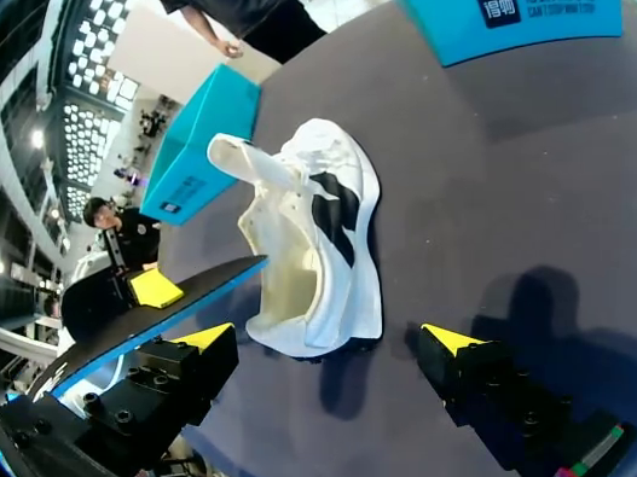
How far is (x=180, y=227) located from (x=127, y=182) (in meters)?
7.36

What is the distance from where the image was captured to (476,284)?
0.19m

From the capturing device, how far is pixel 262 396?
0.32 metres

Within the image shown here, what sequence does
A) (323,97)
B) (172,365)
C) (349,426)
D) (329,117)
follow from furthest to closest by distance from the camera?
(323,97)
(329,117)
(349,426)
(172,365)

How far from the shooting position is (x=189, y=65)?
409.7cm

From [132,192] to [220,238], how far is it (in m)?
7.59

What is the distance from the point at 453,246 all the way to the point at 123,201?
7.92 m

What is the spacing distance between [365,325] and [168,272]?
690 millimetres

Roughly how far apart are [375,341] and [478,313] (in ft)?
0.35

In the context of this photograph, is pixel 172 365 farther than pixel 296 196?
No

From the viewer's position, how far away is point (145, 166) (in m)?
5.88

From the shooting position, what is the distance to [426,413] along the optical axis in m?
0.18

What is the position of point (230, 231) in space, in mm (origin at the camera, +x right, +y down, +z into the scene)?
(-172, -14, 477)

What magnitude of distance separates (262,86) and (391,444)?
77.8 centimetres

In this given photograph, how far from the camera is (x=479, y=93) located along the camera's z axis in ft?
0.72

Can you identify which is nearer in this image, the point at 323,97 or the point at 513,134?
the point at 513,134

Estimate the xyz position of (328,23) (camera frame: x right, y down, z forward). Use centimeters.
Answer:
(8.5, -264.6, 230.2)

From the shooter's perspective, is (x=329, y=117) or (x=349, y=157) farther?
(x=329, y=117)

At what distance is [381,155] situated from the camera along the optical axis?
0.29 m

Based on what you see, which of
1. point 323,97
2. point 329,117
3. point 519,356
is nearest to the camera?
point 519,356

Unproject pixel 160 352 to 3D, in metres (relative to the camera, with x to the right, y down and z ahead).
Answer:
(-0.056, 0.040, 0.071)

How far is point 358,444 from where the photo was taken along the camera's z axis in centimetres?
21.1

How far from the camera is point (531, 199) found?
0.17 metres
